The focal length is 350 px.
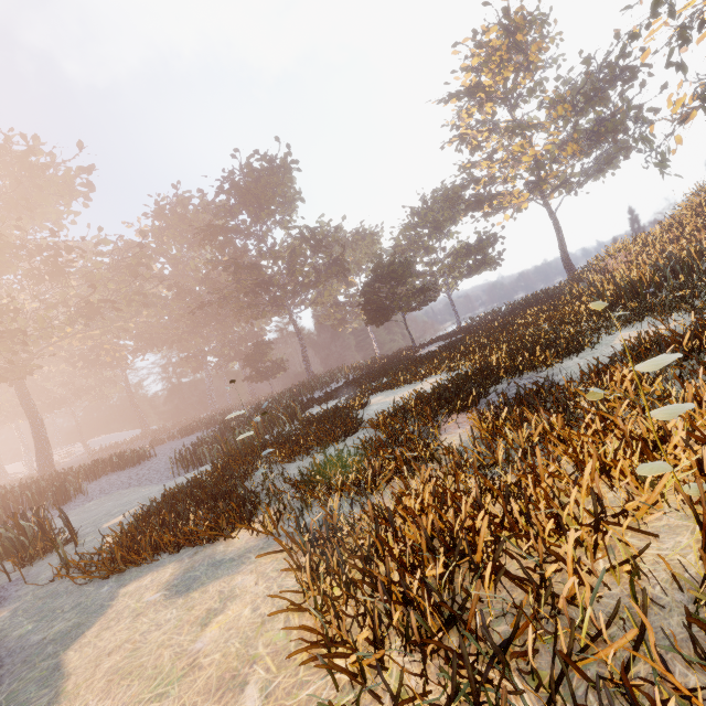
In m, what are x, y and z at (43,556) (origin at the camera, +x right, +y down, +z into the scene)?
(-7.55, 4.97, 8.62)

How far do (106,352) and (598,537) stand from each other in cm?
6040

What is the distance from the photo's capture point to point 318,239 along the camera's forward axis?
36969mm

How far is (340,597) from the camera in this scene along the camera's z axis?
309cm

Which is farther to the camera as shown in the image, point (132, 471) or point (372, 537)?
point (132, 471)

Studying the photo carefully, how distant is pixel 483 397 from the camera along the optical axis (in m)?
8.09

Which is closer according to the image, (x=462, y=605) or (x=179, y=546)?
(x=462, y=605)

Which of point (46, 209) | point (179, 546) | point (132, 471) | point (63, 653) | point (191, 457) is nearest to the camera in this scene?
point (63, 653)

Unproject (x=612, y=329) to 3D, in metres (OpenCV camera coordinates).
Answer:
(6.72, -0.61, 9.12)

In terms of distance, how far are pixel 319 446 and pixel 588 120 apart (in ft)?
181

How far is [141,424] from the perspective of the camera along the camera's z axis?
58594mm

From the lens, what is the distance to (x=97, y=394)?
57.8m

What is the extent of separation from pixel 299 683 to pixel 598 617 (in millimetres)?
1989

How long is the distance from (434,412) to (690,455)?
5.74 meters

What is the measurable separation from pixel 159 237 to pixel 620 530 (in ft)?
196

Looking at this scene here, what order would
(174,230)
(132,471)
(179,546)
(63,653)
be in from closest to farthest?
1. (63,653)
2. (179,546)
3. (132,471)
4. (174,230)

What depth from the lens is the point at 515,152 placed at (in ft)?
128

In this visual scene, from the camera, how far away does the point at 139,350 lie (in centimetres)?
5278

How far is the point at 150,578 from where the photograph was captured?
512cm

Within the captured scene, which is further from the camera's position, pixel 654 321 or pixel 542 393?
pixel 654 321

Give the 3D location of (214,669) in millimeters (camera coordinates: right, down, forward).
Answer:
(-1124, 2567, 2867)

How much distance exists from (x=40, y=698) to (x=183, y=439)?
33856mm

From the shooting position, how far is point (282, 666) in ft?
8.63
